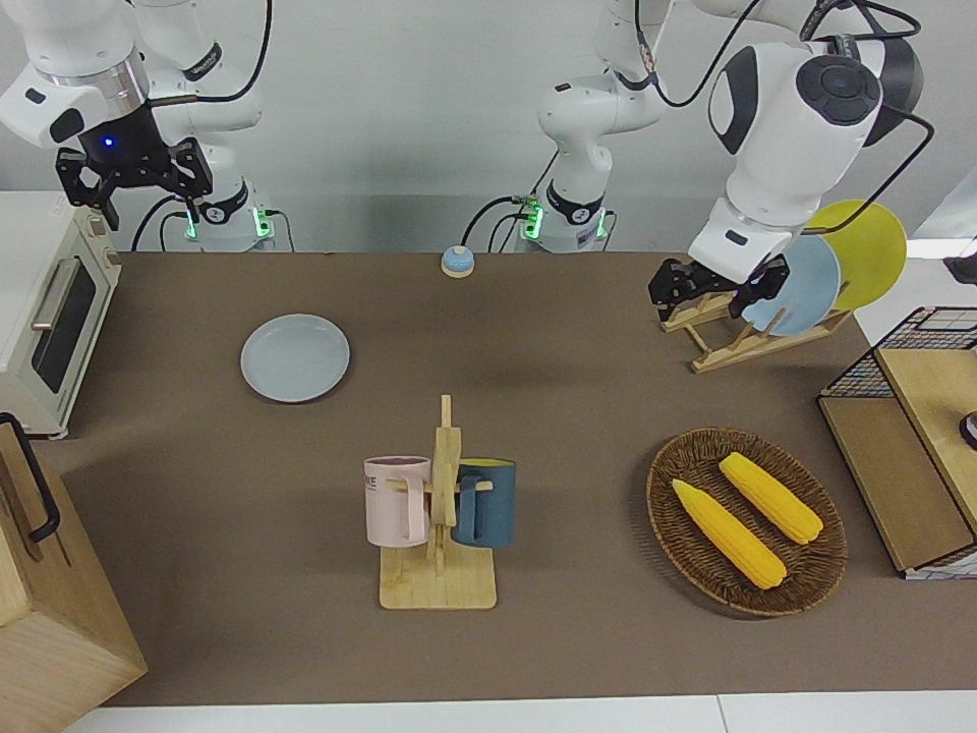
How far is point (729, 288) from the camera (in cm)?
76.8
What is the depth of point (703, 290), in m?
0.762
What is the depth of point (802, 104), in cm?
53.9
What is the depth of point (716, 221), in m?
0.652
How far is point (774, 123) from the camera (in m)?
0.567
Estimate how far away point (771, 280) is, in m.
0.750
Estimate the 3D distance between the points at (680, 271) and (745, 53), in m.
0.235
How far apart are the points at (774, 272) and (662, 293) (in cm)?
12.9
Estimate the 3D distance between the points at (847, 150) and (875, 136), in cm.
12.6
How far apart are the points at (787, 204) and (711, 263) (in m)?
0.084
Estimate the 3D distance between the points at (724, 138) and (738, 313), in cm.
26.3
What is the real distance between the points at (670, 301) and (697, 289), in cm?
3.8
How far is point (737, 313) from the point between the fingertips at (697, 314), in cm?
4.7
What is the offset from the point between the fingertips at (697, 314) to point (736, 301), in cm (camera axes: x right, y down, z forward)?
4.2, -1.4, -1.8
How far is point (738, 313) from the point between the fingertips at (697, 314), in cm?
4.8
